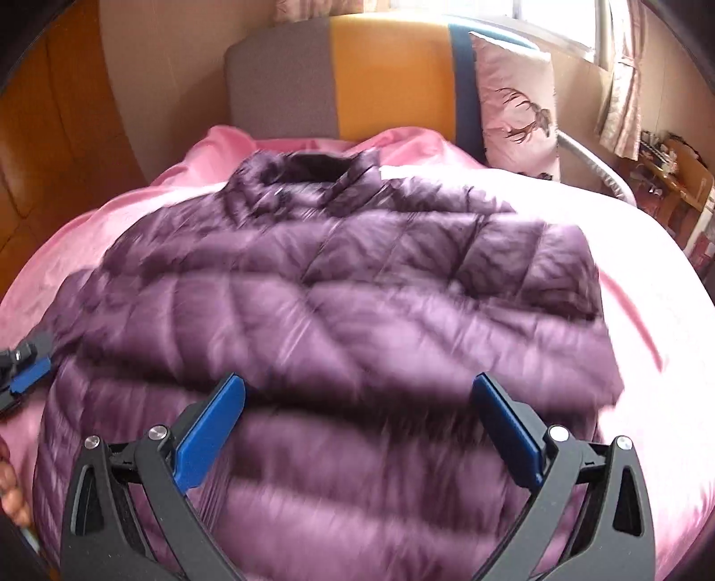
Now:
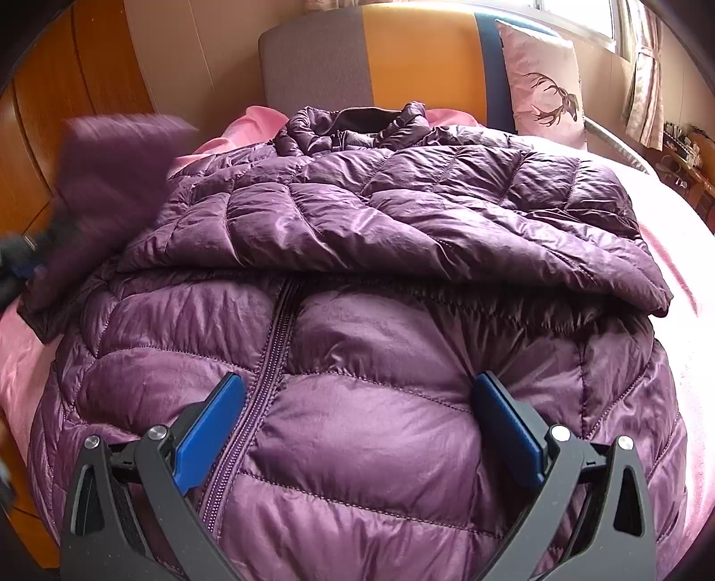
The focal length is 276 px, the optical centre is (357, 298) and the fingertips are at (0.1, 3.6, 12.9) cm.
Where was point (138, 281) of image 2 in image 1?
[102, 367]
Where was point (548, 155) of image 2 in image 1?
[508, 223]
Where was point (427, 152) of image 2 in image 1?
[373, 225]
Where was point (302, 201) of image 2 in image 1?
[239, 307]
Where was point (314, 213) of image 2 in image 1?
[246, 328]
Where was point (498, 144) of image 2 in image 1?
[453, 205]
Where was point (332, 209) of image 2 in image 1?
[265, 323]
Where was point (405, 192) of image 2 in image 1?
[342, 290]
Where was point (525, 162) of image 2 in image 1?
[479, 235]
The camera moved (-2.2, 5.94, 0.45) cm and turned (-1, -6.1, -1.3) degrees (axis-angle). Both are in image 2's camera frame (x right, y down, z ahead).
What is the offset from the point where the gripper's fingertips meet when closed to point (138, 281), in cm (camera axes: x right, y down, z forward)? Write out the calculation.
Same point in image 1: (102, 367)
Lens distortion: too large to triangulate
Depth by eye ≈ 14.0 cm
Right of the camera ≈ -14.7 cm
Down from the camera ≈ -1.2 cm
Offset = (right, down, depth) - fingertips = (-14.7, -1.2, 14.0) - (0.1, 3.6, 12.9) = (-14.8, -4.8, 1.1) cm
Between the fingers? no
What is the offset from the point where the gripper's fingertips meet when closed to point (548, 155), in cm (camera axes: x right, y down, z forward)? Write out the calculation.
Same point in image 1: (508, 223)
Lens distortion: too large to triangulate
Depth by eye ≈ 16.7 cm
Right of the camera ≈ 16.2 cm
Down from the camera ≈ -12.1 cm
Offset = (right, down, depth) - fingertips = (16.2, -12.1, 16.7) - (0.1, 3.6, 12.9) = (16.1, -15.7, 3.8) cm
Between the fingers? no
